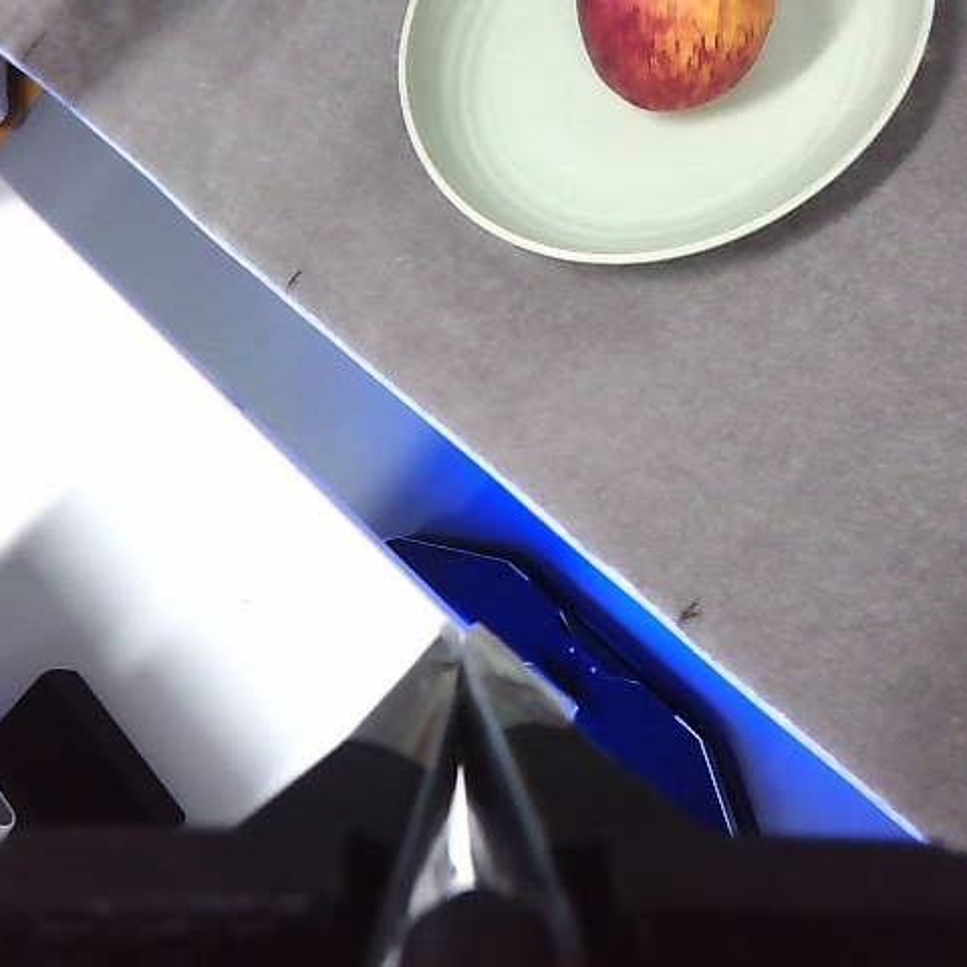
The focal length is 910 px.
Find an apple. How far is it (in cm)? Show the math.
Pixel: (669, 55)
Edges: (591, 55), (758, 55)
Size in pixels = 758 − 591 = 167 px
Real size ≈ 5.9 cm
Depth = focal length × real size ÷ size in pixels = 910 × 5.9 ÷ 167 = 32.1 cm
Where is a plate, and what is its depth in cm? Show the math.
Pixel: (571, 172)
Edges: (409, 131), (877, 131)
Size in pixels = 877 − 409 = 468 px
Real size ≈ 17.7 cm
Depth = focal length × real size ÷ size in pixels = 910 × 17.7 ÷ 468 = 34.4 cm
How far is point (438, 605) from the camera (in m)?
0.348
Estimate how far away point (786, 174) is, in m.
0.332
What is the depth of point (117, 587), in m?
0.389
